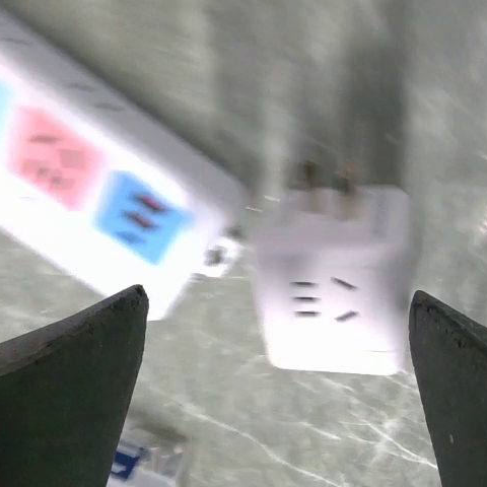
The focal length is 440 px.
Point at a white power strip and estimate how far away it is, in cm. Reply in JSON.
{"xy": [32, 144], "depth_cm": 17.7}
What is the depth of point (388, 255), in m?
0.144
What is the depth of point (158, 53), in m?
0.180
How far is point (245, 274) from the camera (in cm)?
22.7
